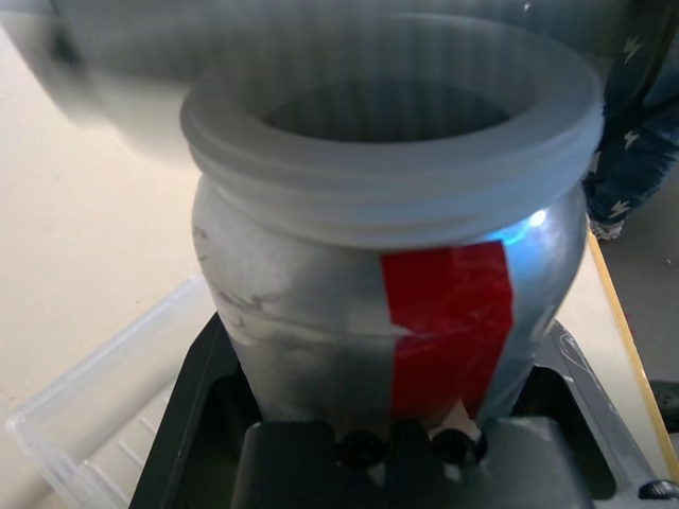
Q1. Camera distance of pixel column 626, row 485?
A: 12.7 cm B: 6.0 cm C: 8.7 cm D: 4.1 cm
A1. B

Q2. Report the depth value at the bottle at pixel column 350, row 276.
A: 5.3 cm B: 2.4 cm
A2. A

Q3. Hey, which is nearer the camera, pixel column 466, row 417 or pixel column 120, row 439?
A: pixel column 120, row 439 B: pixel column 466, row 417
A3. B

Q4. If I'm looking through this camera, how far away is pixel column 31, row 245?
A: 8.5 cm B: 15.5 cm C: 28.3 cm
A4. C

Q5. distance from camera to pixel column 586, row 393?
A: 7.3 cm B: 14.9 cm
A5. A

Q6. From this vantage point, how far off is pixel column 249, row 353?
A: 14.0 cm B: 29.4 cm C: 6.6 cm
A6. C

